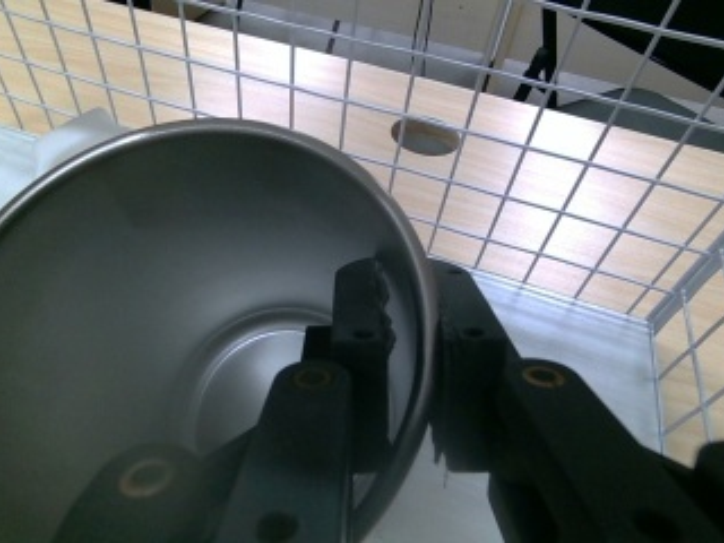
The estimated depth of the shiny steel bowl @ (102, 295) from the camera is 14.4 cm.
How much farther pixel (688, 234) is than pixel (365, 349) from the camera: 21.9 cm.
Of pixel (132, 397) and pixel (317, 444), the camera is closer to pixel (317, 444).
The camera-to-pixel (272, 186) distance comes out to 14.2 cm.
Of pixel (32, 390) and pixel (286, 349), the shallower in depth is pixel (32, 390).
